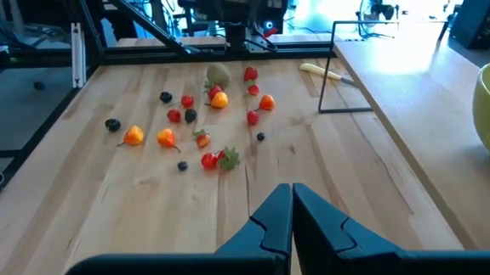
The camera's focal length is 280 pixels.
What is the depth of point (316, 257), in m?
0.077
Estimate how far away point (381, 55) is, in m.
0.432
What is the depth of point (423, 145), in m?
0.274
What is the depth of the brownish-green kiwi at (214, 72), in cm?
65.3
